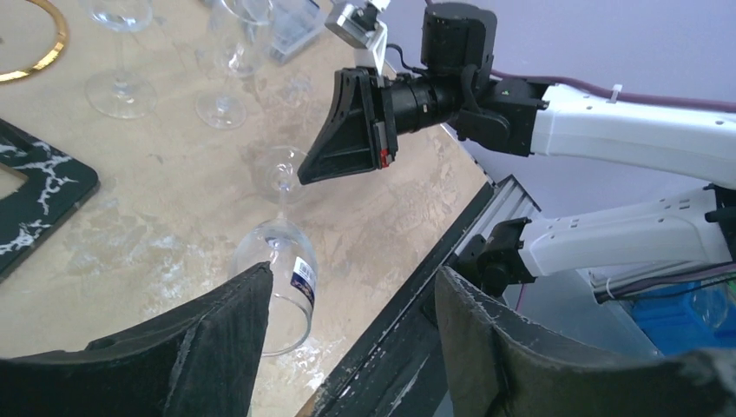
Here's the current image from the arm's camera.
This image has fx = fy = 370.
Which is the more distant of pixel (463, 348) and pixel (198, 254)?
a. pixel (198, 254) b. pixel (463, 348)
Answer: a
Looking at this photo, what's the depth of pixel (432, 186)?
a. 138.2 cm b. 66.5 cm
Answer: b
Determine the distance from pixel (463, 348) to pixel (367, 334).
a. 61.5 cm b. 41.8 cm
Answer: b
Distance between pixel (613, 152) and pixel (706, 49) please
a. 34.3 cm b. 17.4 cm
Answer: a
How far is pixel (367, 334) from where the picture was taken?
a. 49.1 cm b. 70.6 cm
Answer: a
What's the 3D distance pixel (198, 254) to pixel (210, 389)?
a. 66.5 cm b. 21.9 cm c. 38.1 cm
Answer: c
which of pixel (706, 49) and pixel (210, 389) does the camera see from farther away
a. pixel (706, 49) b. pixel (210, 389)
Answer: a
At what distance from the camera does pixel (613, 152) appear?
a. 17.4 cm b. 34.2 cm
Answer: b
